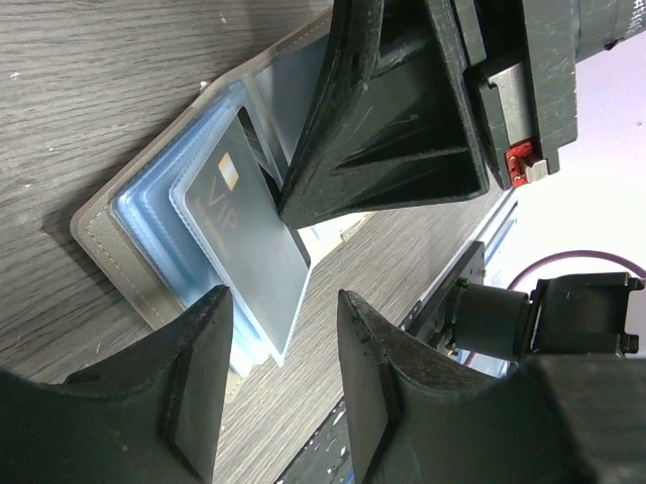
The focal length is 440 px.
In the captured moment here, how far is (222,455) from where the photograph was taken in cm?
18.4

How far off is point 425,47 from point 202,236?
84 mm

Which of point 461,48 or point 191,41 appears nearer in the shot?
point 461,48

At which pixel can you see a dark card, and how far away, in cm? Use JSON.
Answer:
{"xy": [251, 233], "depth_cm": 16.2}

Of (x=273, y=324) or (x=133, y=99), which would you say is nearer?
(x=133, y=99)

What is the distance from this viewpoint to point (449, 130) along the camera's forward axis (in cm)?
14.3

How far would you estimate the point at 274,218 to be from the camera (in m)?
0.18

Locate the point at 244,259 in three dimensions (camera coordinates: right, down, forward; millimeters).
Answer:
(-29, 6, 157)

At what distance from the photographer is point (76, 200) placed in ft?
0.39

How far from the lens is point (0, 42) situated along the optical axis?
3.86 inches

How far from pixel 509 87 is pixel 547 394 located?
0.339 feet

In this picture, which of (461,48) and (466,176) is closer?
(461,48)

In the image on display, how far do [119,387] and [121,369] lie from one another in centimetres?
1.3

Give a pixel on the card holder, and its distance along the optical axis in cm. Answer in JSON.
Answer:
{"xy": [110, 237], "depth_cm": 11.8}

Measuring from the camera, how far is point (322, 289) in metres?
0.24

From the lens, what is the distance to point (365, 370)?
0.09 metres

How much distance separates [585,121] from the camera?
0.57 metres

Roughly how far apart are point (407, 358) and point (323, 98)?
0.10 metres

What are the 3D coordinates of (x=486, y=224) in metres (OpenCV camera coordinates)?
(0.187, -0.020, 0.518)
